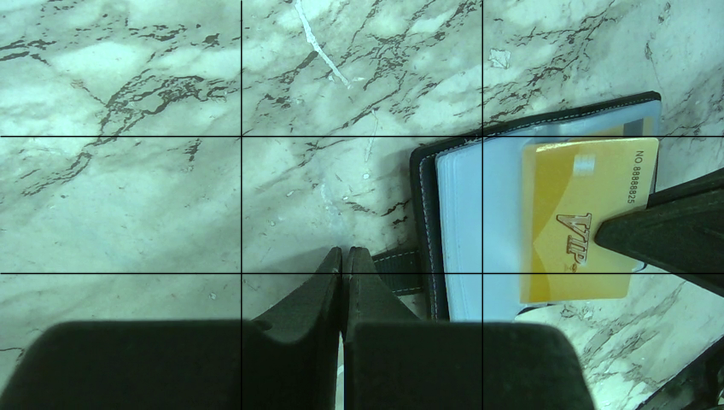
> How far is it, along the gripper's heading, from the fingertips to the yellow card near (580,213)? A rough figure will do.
27 millimeters
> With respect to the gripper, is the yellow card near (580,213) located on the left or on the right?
right
